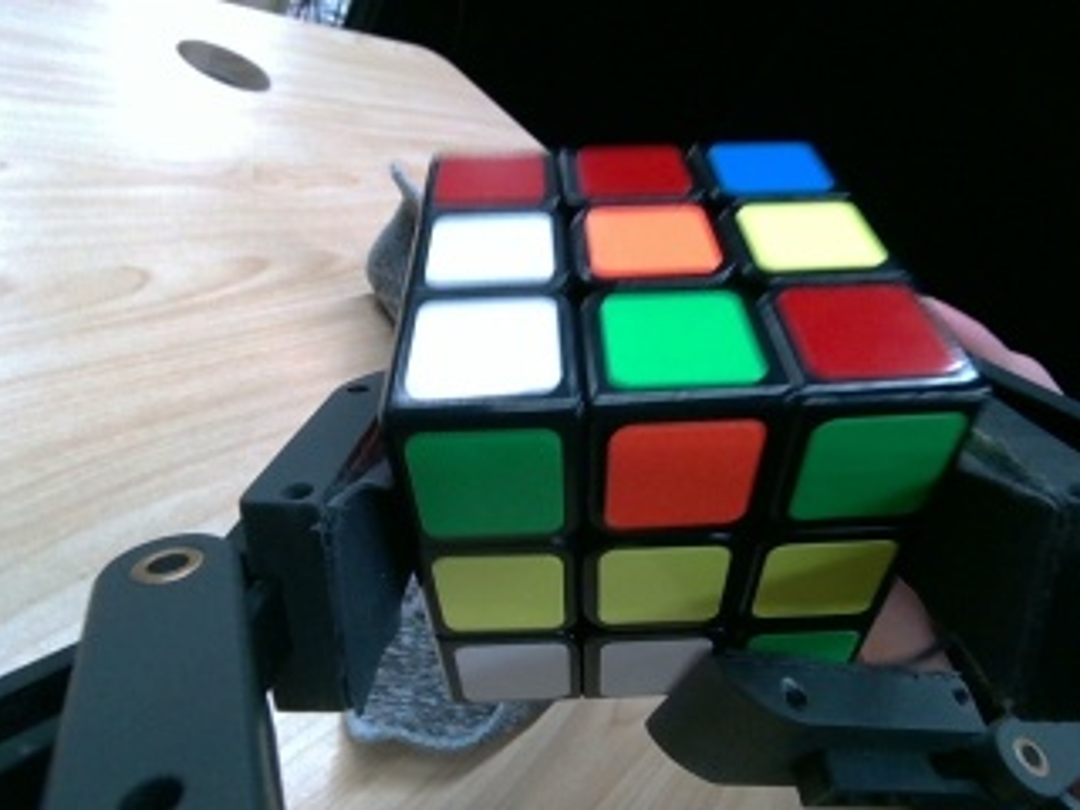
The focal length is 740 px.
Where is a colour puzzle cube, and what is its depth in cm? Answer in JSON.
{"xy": [683, 393], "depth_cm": 6.8}
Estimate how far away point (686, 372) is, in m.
0.070
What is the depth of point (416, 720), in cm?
18.9
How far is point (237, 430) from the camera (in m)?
0.232
